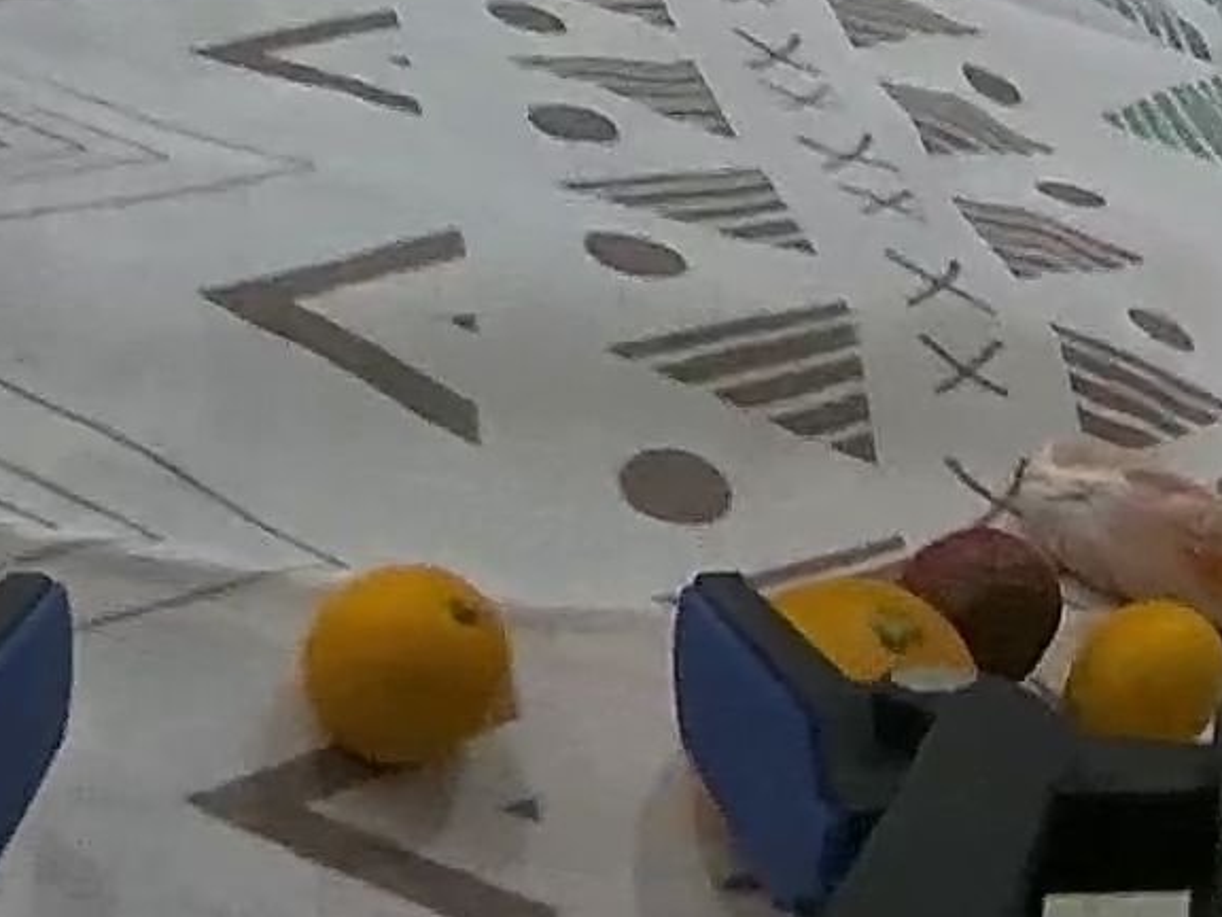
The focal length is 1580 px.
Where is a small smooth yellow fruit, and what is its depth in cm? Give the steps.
Position in the image: (402, 656)
Opposite edges: (302, 665), (510, 665)
Size in pixels = 510 - 302 = 208 px
Physical size ≈ 2.5 cm
Depth = focal length · physical size / size in pixels = 1580 · 2.5 / 208 = 19.0 cm
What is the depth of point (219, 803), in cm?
17.6
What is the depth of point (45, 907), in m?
0.158
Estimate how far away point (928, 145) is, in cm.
34.2
